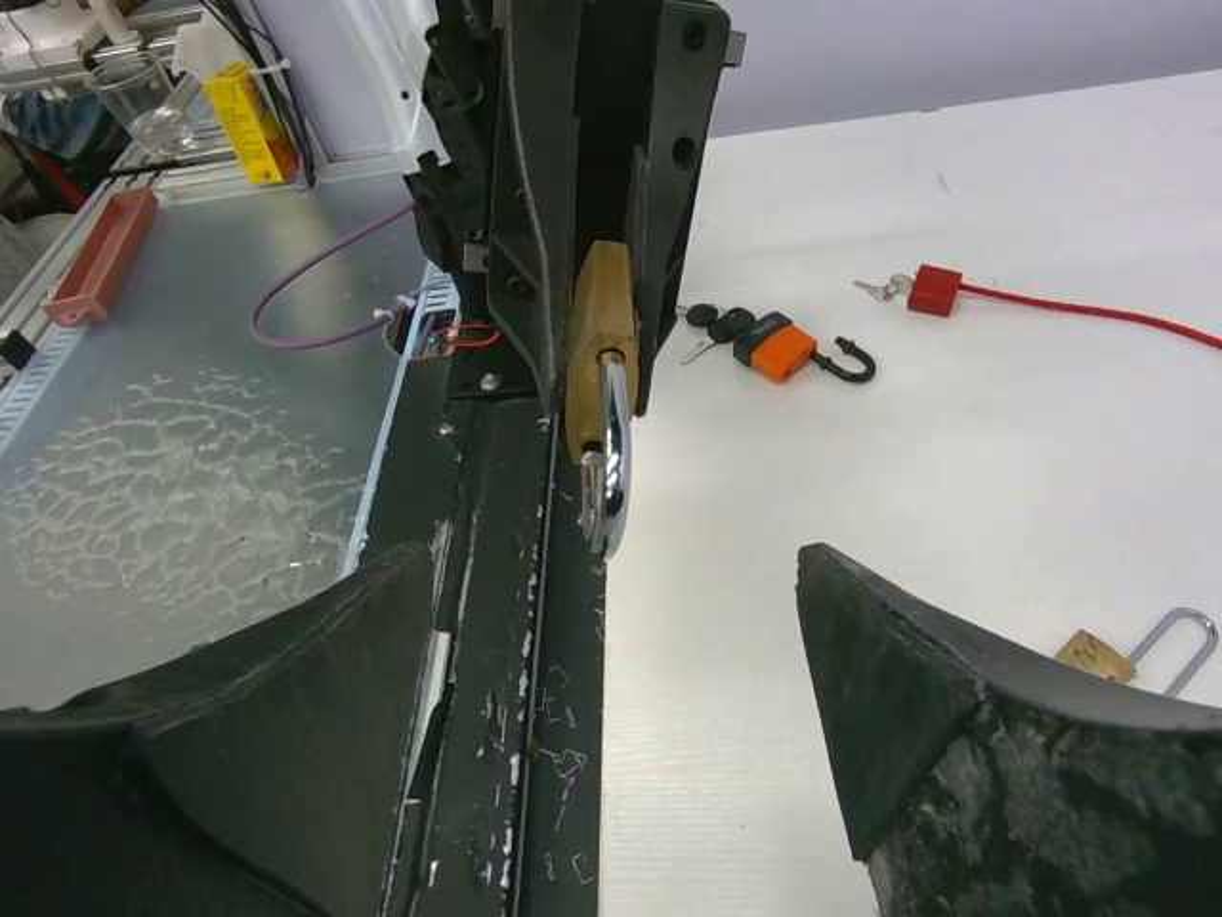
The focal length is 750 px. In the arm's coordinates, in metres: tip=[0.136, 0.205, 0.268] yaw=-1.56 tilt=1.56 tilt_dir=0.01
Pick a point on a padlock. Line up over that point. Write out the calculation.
Padlock: at (604, 329)
Spot straight below the gripper: (703, 857)
Error right in the image ≈ 0.000 m
Error up in the image ≈ 0.057 m
Image right, in the arm's axes = (cos(yaw), sin(yaw)) = (cos(-1.56), sin(-1.56)) = (0.011, -1.000)
Image up, in the arm's axes = (-sin(yaw), cos(yaw)) = (1.000, 0.011)
Move = error right * image right + error up * image up = 0.000 * (0.011, -1.000) + 0.057 * (1.000, 0.011) = (0.057, 0.001) m
Goal = tip + move = (0.136, 0.205) + (0.057, 0.001) = (0.193, 0.206) m
Length of the move = sqrt(0.057^2 + 0.001^2) = 0.057 m
Lined up already (within 0.02 m)? 0.057 >= 0.02, so no
